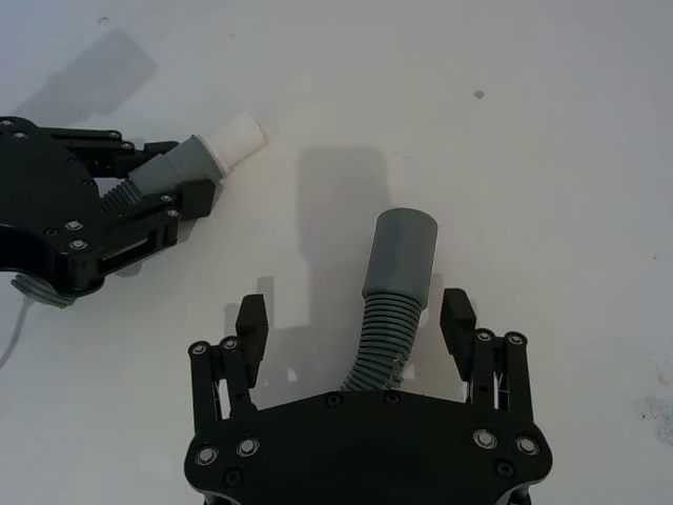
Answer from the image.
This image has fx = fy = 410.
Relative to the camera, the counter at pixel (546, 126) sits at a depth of 0.190 m.
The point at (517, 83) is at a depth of 0.199 m.
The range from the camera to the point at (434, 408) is 0.108 m.
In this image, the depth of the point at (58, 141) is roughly 0.158 m.
